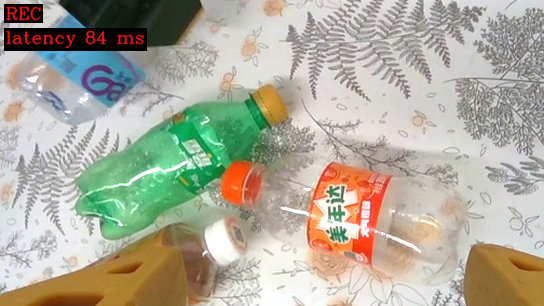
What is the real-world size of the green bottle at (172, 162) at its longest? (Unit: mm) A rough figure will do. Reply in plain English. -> About 159 millimetres.
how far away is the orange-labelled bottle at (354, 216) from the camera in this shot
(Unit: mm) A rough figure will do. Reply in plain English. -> 245 millimetres from the camera.
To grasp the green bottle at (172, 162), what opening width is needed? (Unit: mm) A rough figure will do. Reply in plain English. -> About 55 millimetres.
